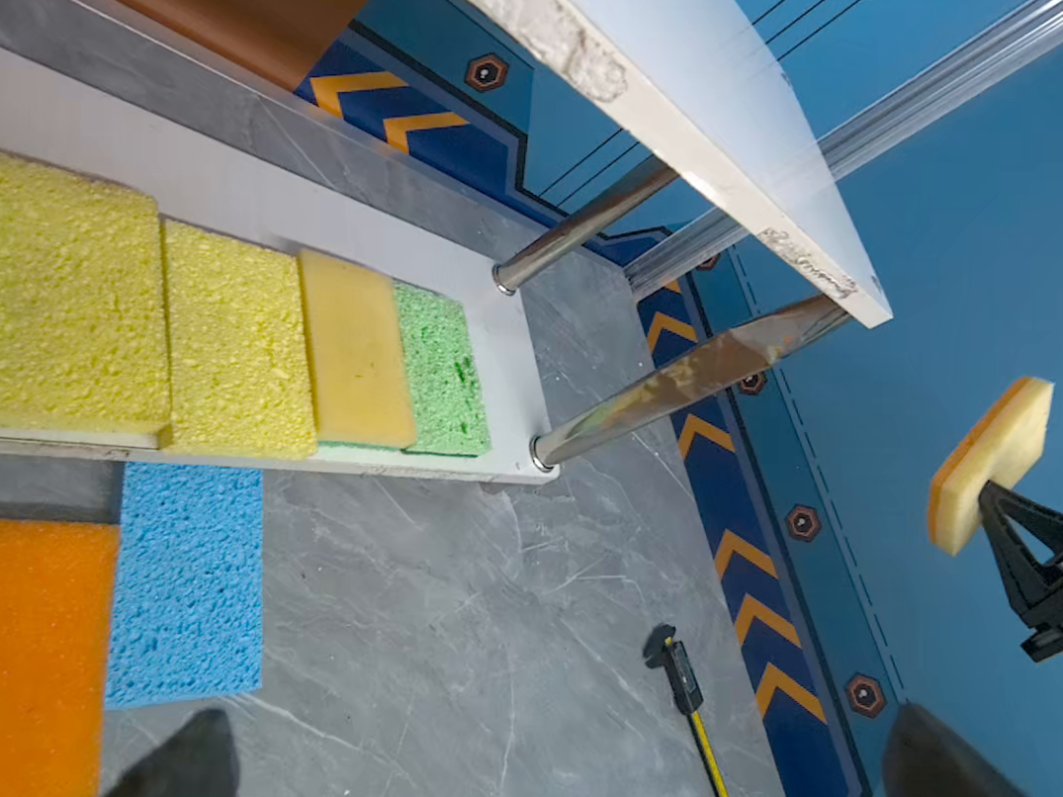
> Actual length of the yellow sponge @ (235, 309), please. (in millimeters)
~121 millimeters
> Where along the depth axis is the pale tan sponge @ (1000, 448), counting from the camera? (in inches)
~18.5 inches
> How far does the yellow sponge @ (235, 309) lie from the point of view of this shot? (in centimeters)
~36.8 centimeters
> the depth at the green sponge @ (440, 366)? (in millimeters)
~473 millimeters
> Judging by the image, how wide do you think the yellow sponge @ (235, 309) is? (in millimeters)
~71 millimeters
